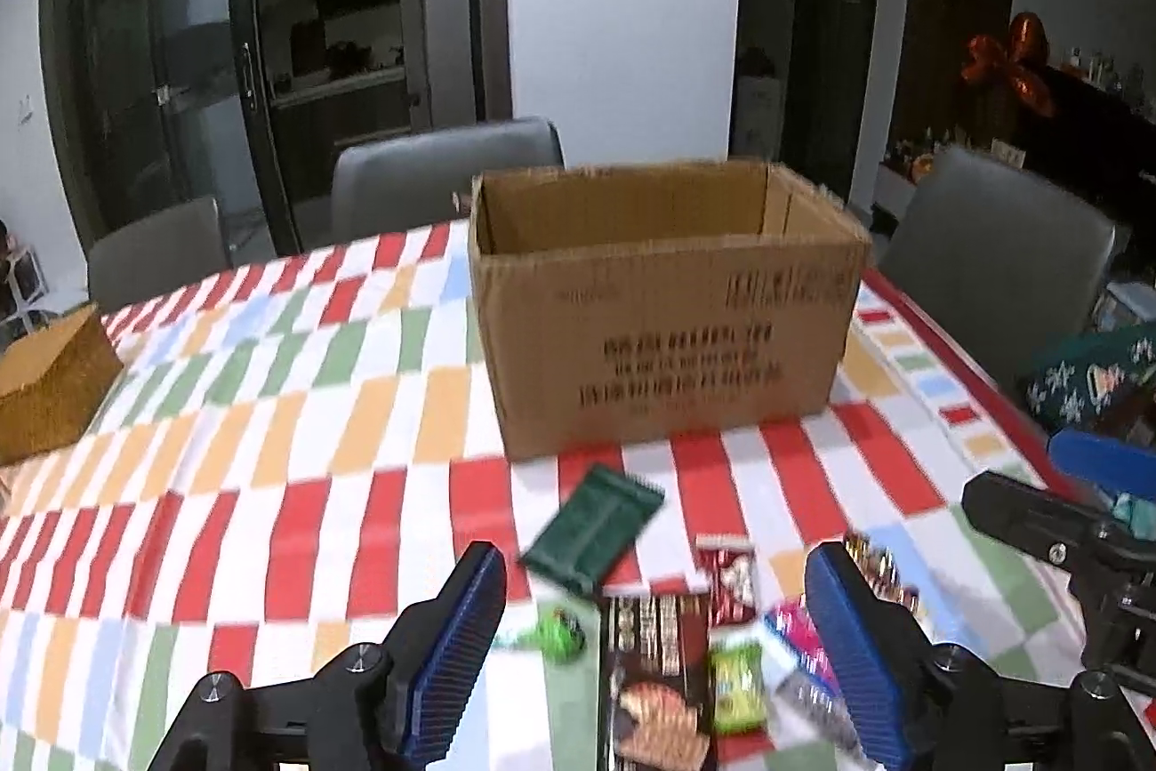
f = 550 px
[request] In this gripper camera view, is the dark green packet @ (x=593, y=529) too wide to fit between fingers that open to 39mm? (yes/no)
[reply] yes
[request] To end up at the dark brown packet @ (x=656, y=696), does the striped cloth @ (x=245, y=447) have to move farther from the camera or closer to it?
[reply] closer
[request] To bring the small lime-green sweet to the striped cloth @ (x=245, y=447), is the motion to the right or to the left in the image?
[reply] left
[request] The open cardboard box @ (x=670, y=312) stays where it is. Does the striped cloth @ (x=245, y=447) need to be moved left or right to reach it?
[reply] right
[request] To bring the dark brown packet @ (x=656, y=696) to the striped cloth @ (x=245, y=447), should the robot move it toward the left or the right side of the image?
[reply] left
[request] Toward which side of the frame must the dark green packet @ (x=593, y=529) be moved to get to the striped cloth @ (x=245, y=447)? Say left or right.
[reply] left
